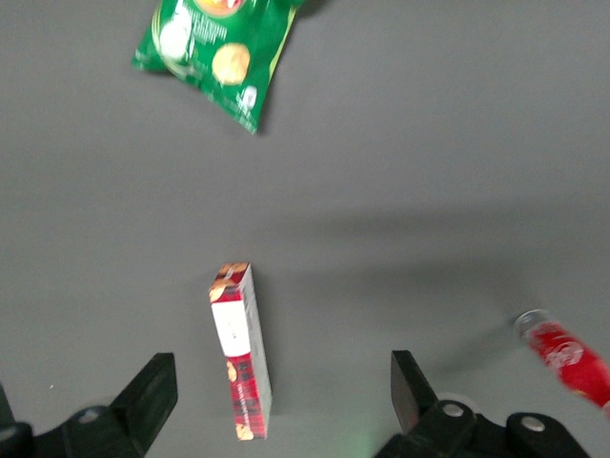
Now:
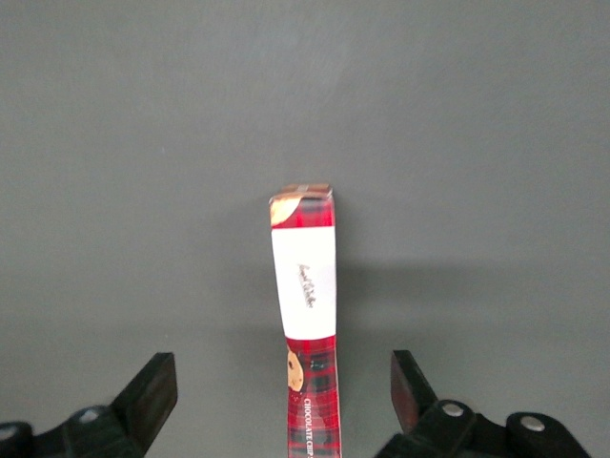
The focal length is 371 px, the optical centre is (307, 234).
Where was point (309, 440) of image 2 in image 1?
[243, 405]
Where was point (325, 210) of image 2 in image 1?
[237, 293]
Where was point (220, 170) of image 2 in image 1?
[184, 255]
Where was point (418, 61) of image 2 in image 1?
[294, 192]
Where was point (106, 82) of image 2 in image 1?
[110, 207]
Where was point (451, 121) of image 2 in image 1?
[316, 224]
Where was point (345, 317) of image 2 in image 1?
[266, 334]
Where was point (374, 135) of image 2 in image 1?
[272, 233]
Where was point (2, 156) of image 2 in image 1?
[48, 250]
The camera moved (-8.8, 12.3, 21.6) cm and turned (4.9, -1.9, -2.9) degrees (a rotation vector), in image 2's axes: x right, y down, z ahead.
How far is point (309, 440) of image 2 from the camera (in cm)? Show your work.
Match in image 1: (243, 405)
Lens distortion: small
With the camera's turn undone = (243, 405) rotated by (-4.9, 1.9, 2.9) degrees = (243, 441)
Shift in x = 243 − 309 = -66 px
Pixels from centre = 243 − 307 = -64 px
Depth = (focal length × move right − pixels from centre × move ahead) ÷ shift = (371 × (-8.8) − (-64) × 21.6) ÷ (-66) = (-3264.8 − (-1382.4)) ÷ (-66) = -1882.4 ÷ (-66) = 28.5 cm
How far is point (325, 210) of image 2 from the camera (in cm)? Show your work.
Match in image 1: (237, 293)
Lens distortion: small
With the camera's turn undone = (237, 293) rotated by (-4.9, 1.9, 2.9) degrees = (245, 322)
Shift in y = 322 − 210 = 112 px
Pixels from centre = 322 − 234 = 88 px
Depth = (focal length × move down − pixels from centre × move ahead) ÷ shift = (371 × 12.3 − 88 × 21.6) ÷ 112 = (4563.3 − 1900.8) ÷ 112 = 2662.5 ÷ 112 = 23.8 cm
